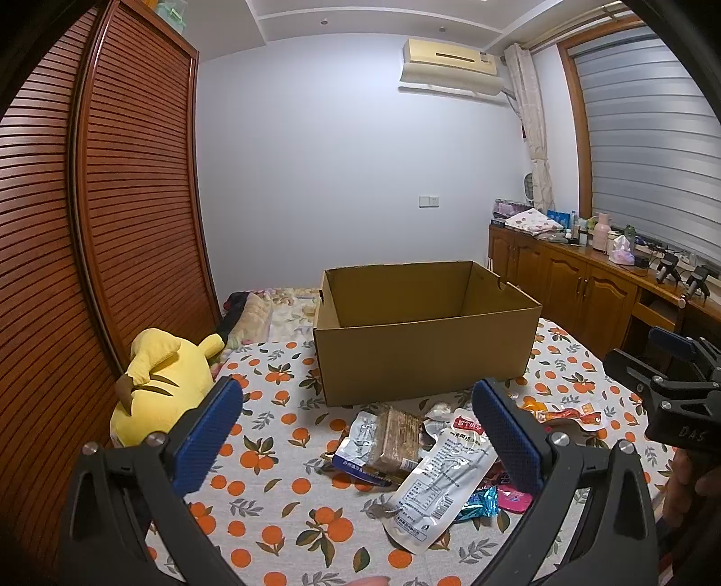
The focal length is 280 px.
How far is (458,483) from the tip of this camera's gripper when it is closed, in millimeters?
184

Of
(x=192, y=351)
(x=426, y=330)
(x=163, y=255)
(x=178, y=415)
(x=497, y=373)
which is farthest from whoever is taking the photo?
(x=163, y=255)

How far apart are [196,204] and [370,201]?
1349 mm

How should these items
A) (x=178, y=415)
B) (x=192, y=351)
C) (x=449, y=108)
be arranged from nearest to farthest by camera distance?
(x=178, y=415) → (x=192, y=351) → (x=449, y=108)

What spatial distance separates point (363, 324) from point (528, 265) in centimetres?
170.6

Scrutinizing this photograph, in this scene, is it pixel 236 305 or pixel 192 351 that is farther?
pixel 236 305

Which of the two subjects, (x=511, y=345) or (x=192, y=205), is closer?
(x=511, y=345)

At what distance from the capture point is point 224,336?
841 millimetres

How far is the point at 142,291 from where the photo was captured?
2.237ft

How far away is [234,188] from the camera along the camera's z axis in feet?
6.276

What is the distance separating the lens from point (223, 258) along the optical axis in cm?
211.5

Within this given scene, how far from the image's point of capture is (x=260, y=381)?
401 mm

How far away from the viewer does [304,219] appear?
2068 mm

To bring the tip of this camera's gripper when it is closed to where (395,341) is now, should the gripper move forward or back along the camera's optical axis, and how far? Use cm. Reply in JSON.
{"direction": "forward", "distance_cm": 18.1}

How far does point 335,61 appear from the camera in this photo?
62.39 inches

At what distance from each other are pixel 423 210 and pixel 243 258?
152.3 centimetres

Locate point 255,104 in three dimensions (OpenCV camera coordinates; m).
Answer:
(-0.814, -1.531, 1.667)

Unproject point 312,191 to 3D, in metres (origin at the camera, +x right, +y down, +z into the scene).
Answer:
(-0.352, -0.827, 1.993)

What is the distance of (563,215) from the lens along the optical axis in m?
1.557

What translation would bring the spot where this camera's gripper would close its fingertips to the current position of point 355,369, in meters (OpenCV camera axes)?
(-0.004, 0.050, 0.195)

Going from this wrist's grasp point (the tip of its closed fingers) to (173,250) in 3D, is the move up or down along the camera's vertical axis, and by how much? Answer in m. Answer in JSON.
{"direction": "up", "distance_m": 0.222}

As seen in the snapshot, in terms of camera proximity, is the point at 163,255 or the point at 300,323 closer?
the point at 163,255

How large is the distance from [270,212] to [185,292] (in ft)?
4.044

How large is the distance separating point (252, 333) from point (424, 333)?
78.7 cm

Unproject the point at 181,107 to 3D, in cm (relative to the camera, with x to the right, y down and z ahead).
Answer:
(-76.7, -83.1, 79.1)

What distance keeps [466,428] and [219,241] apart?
7.501ft

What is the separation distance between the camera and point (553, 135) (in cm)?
149.8
